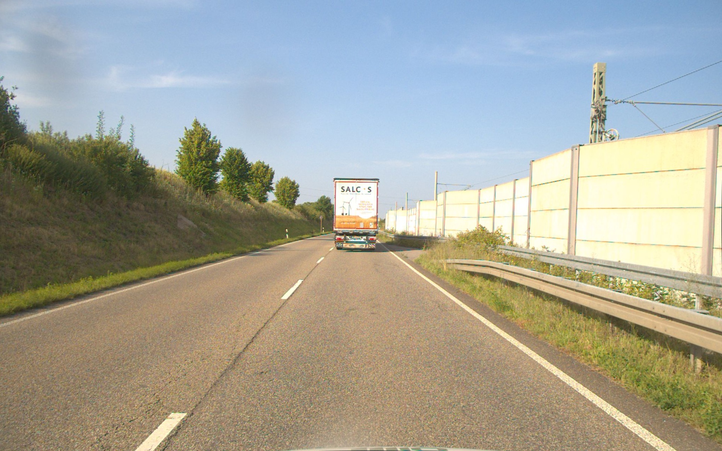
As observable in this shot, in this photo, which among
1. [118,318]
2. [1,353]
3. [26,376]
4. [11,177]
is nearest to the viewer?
[26,376]

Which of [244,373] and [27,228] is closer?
[244,373]

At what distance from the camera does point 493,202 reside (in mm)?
40828

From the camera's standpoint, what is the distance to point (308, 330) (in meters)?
8.88

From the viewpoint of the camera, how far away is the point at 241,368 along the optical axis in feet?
21.0

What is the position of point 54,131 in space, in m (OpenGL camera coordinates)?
(-15.32, 4.22, -29.79)

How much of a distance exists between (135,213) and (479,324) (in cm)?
2346

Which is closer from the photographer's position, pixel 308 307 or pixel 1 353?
pixel 1 353

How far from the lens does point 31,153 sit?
74.8ft

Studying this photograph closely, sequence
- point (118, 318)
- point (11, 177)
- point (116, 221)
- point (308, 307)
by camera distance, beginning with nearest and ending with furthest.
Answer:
point (118, 318), point (308, 307), point (11, 177), point (116, 221)

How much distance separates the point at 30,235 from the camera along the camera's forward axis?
17933 millimetres

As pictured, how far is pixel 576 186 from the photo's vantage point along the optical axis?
2047 cm

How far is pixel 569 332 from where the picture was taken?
26.8 feet

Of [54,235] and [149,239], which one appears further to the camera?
[149,239]

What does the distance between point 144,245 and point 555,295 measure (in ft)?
61.5

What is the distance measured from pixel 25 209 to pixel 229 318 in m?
13.2

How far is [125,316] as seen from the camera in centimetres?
982

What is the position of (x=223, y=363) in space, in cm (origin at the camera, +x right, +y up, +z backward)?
(-157, -147, -662)

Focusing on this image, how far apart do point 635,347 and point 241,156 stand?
2521 inches

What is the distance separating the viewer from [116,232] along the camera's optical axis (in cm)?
2398

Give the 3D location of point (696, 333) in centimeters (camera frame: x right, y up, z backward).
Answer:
(317, -102, -584)

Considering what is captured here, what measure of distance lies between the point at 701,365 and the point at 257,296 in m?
8.75

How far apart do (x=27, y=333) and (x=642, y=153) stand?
16.5m
